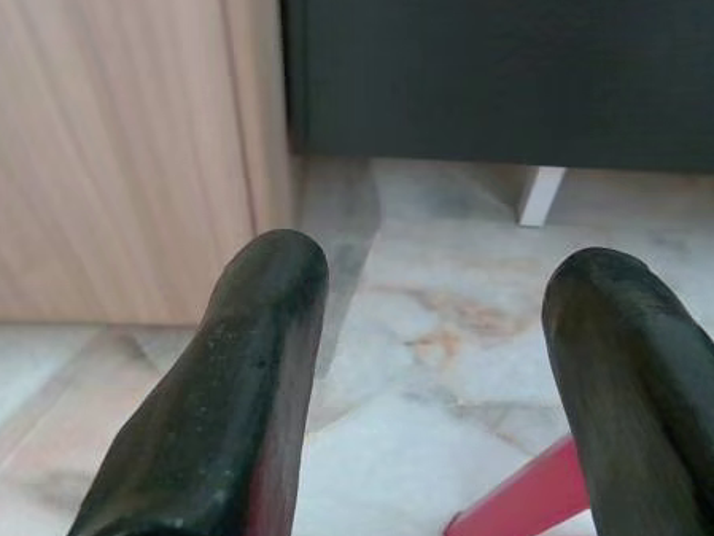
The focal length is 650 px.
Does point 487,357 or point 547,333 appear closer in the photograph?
point 547,333

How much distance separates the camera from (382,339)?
2.798ft

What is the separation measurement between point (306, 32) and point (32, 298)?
0.407 metres

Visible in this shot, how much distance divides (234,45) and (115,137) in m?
0.137

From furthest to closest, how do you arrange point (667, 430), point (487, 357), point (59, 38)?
point (487, 357)
point (59, 38)
point (667, 430)

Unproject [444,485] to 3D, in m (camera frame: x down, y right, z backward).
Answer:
(0.248, 0.099, -0.738)

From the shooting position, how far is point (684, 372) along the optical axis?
6.7 centimetres

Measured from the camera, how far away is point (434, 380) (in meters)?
0.820

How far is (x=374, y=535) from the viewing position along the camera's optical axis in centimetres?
70.2

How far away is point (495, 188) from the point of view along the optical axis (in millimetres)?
1029

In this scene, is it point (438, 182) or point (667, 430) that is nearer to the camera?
point (667, 430)

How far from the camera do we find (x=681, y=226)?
0.995 m

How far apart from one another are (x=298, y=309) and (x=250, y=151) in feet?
1.534

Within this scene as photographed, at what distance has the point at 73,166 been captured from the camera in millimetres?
550

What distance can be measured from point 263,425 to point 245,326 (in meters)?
0.014

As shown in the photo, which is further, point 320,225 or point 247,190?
point 320,225

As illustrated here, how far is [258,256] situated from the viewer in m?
0.095

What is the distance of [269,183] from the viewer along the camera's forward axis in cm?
58.2

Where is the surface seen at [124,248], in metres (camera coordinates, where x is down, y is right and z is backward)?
(-0.019, -0.225, -0.640)

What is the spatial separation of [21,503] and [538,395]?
1.975 feet

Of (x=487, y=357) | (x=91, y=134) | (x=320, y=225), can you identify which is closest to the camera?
(x=91, y=134)

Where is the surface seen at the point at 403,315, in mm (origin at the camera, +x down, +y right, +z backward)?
(64, 62, -877)

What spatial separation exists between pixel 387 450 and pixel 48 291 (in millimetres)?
413
